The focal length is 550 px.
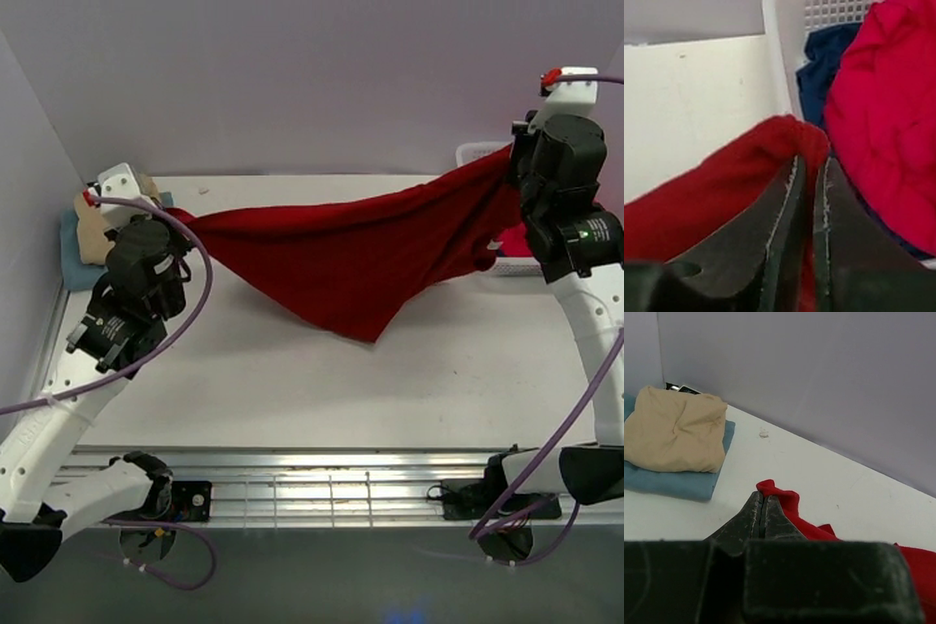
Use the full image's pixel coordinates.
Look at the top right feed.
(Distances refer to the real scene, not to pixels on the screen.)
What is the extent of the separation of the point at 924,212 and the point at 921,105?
0.120 m

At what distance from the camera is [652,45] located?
681 mm

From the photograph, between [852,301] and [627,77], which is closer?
[852,301]

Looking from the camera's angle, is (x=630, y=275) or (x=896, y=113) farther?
(x=896, y=113)

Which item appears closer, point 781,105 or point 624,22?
point 781,105

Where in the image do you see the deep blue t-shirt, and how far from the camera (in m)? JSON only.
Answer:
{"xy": [825, 54], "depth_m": 0.636}

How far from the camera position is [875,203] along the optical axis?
1.814ft

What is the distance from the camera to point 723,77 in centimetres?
66.0

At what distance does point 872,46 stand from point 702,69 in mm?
208

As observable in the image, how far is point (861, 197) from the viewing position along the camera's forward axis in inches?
22.48

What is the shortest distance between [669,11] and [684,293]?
0.636 meters

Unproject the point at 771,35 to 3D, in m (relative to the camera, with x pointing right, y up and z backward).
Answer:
(-0.008, 0.125, -0.560)

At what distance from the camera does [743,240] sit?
0.092 m

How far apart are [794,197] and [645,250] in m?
0.057

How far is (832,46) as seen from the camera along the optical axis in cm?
63.8

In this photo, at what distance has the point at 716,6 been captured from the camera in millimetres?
641

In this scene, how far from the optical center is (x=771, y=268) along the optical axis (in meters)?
0.089

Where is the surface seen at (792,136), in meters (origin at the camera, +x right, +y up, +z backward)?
(0.003, 0.005, -0.141)
